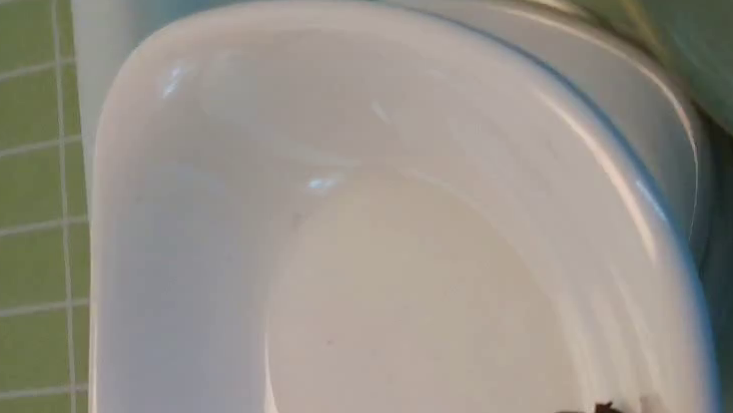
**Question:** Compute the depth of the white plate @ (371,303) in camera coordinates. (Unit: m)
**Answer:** 0.172

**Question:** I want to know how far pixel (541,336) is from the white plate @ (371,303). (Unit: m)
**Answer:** 0.036

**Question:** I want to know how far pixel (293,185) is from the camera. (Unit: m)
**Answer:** 0.177

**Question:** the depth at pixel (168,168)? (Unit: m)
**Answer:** 0.179

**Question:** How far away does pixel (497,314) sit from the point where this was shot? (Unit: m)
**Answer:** 0.155

